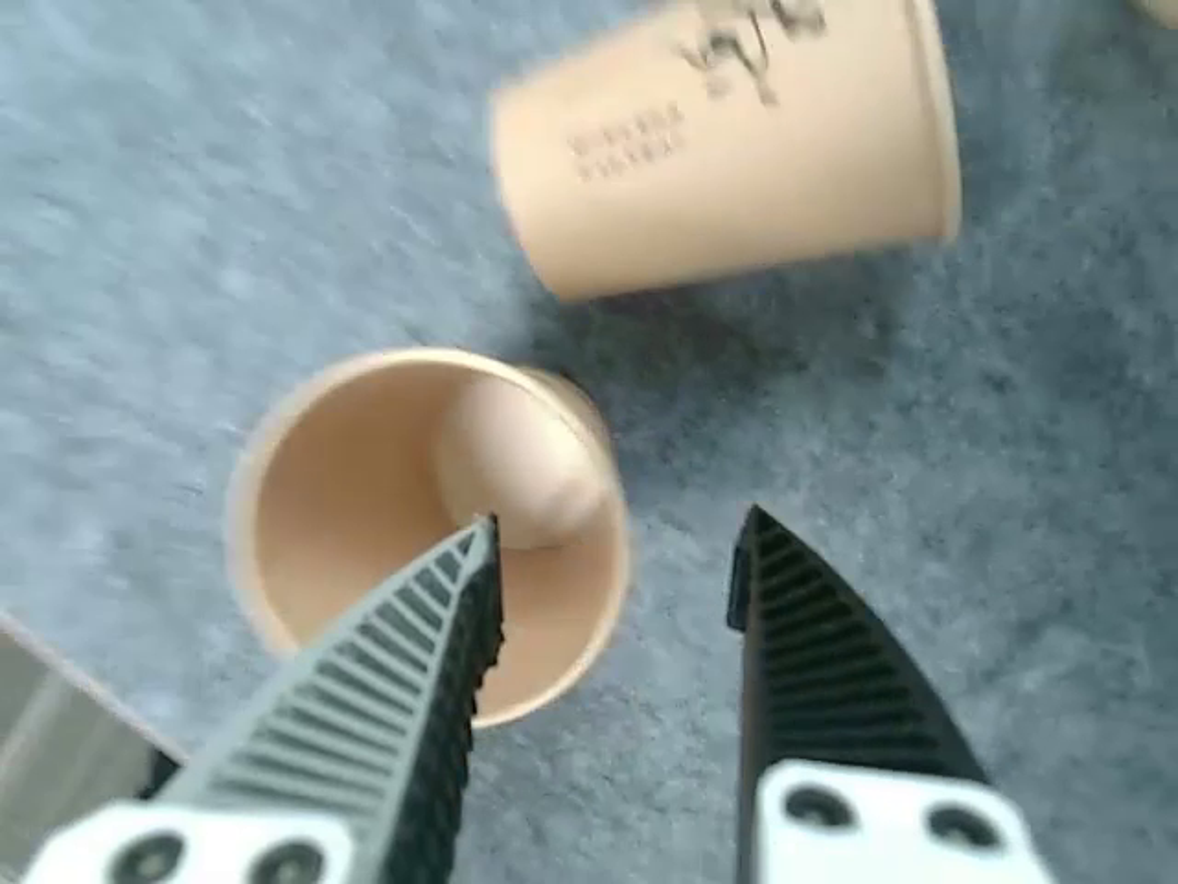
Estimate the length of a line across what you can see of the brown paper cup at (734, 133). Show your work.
True span: about 8.6 cm
Edges: (498, 174), (950, 97)
Span in pixels = sqrt((950 - 498)^2 + (174 - 97)^2) = 459 px
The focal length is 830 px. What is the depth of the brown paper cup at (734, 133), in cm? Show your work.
Distance = focal length * true span / span in pixels = 830 * 8.6 / 459 = 15.6 cm
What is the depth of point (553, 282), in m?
0.19
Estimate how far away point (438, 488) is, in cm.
23.0
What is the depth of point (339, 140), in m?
0.23
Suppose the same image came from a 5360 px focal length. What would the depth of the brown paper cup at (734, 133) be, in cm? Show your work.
Distance = focal length * true span / span in pixels = 5360 * 8.6 / 459 = 100.4 cm
